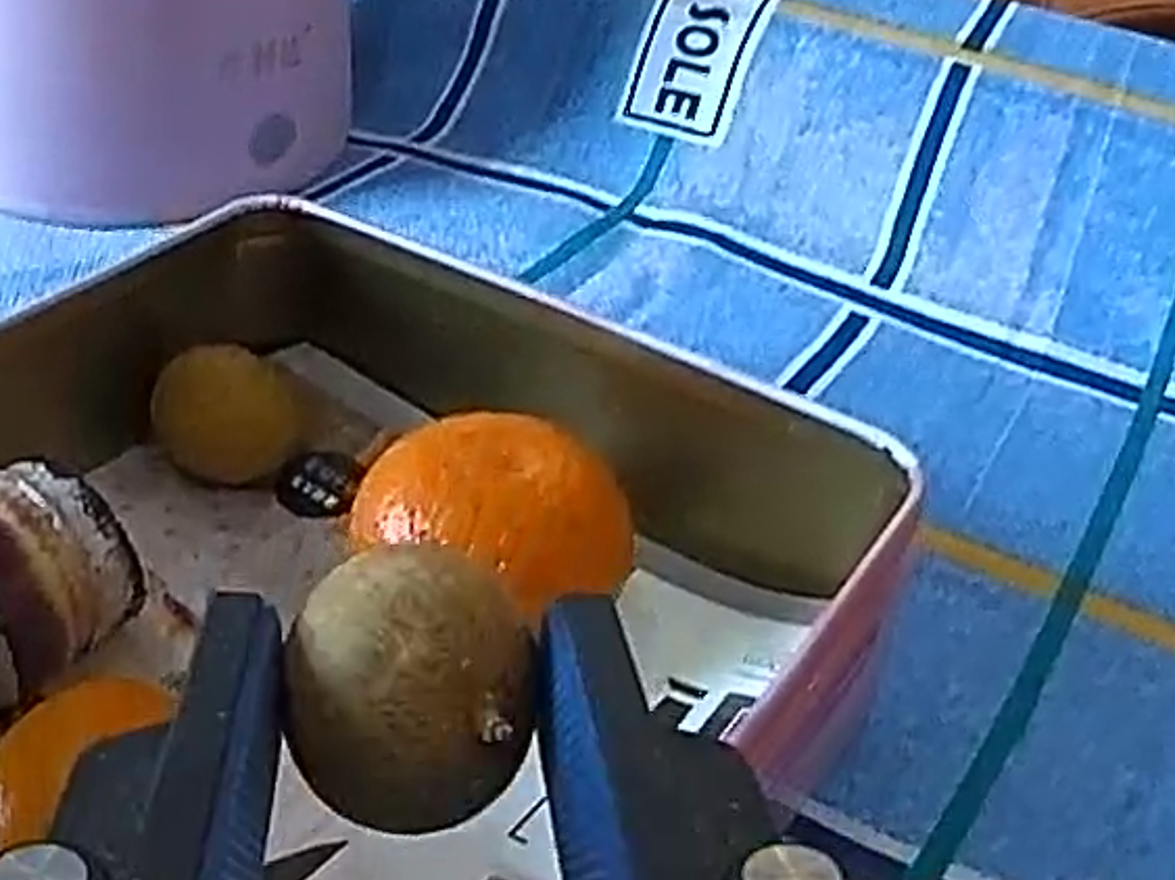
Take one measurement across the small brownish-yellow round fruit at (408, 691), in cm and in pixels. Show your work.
Real size: about 2.7 cm
Edges: (408, 547), (408, 833)
Size in pixels = 833 - 547 = 286 px
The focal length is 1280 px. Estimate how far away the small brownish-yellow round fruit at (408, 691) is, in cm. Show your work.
Depth = focal length * real size / size in pixels = 1280 * 2.7 / 286 = 12.1 cm
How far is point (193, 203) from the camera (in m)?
0.356
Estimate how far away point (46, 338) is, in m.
0.230
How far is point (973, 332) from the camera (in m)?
0.298
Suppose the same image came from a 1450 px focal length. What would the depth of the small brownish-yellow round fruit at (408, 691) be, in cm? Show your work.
Depth = focal length * real size / size in pixels = 1450 * 2.7 / 286 = 13.7 cm
